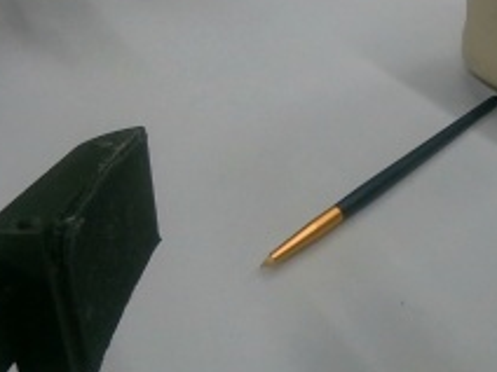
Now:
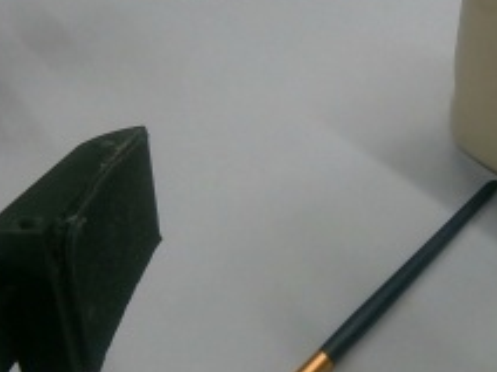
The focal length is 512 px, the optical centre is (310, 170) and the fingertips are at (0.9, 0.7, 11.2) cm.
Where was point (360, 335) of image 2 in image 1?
[368, 200]
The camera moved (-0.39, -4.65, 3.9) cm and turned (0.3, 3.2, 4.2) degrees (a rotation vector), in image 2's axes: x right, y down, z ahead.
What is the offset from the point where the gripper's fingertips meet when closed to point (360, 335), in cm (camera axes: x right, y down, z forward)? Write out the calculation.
In image 1: (368, 200)
Lens distortion: small
With the camera's turn undone = (368, 200) rotated by (-0.3, -3.2, -4.2) degrees = (341, 199)
Disparity in y = 199 - 335 = -136 px
Pixels from centre = 199 - 170 = 29 px
Depth = (focal length * move down - pixels from centre * move ahead) / disparity = (512 * (-4.65) - 29 * 3.9) / (-136) = (-2380.8 - 113.1) / (-136) = -2493.9 / (-136) = 18.3 cm
Right of the camera = (x - centre x) * depth / focal length = (360 - 310) * 18.3 / 512 = 1.8 cm
Down from the camera = (y - centre y) * depth / focal length = (335 - 170) * 18.3 / 512 = 5.9 cm
From the fingertips = (right, down, depth) - fingertips = (1.8, 5.9, 18.3) - (0.9, 0.7, 11.2) = (0.9, 5.2, 7.1) cm
Is that point where the fingertips would close? no
